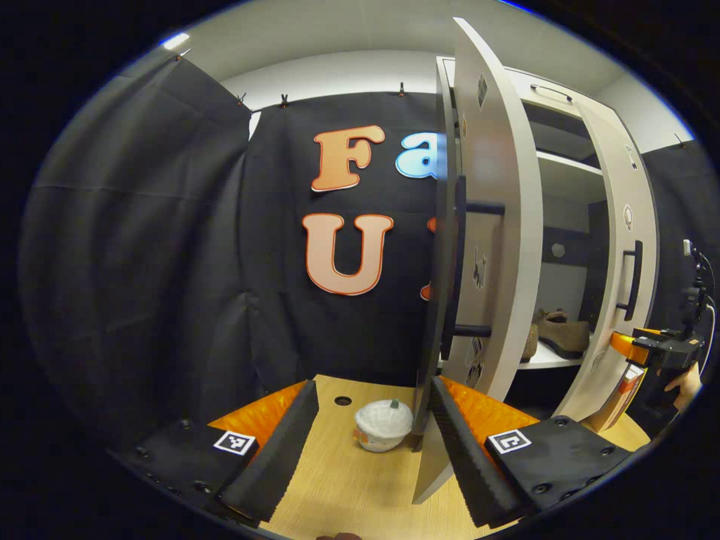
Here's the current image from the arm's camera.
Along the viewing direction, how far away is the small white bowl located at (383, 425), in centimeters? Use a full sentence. Along the camera's viewing axis, the small white bowl located at (383, 425) is 46.7 centimeters out.
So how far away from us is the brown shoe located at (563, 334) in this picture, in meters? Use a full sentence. From where the picture was taken, the brown shoe located at (563, 334) is about 0.375 meters away.
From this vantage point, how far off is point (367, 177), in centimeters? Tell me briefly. The distance from the camera to point (367, 177) is 82.2 centimeters.
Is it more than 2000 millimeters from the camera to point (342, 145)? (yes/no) No.
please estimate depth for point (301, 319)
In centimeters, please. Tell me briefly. The depth of point (301, 319) is 95.4 centimeters.
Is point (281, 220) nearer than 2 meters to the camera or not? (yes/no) Yes.
